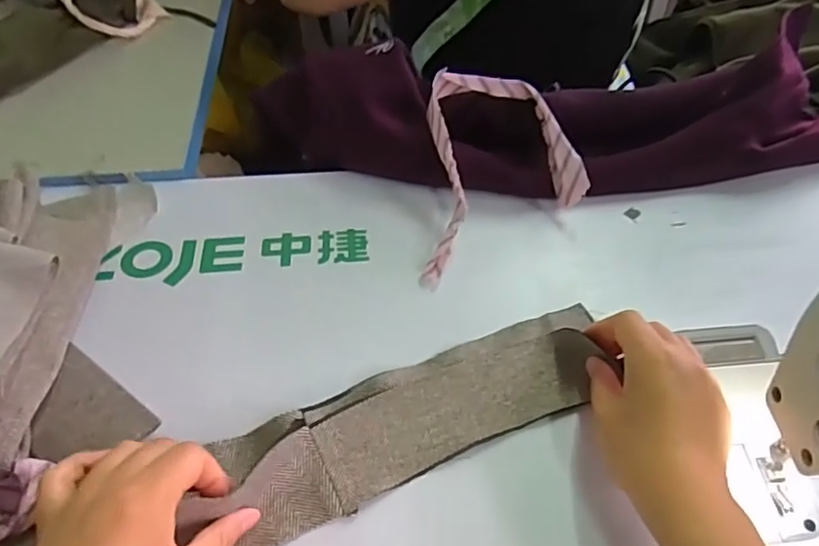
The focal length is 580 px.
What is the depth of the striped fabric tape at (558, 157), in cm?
48.2
